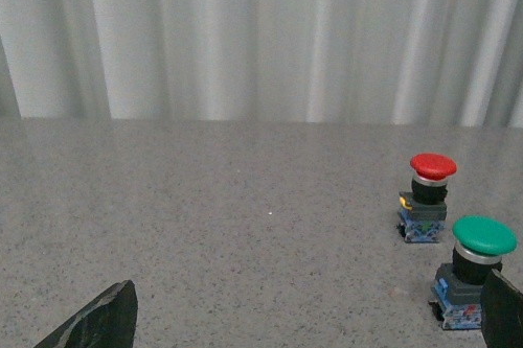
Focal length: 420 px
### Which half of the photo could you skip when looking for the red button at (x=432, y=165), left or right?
left

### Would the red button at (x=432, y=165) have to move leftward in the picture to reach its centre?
yes

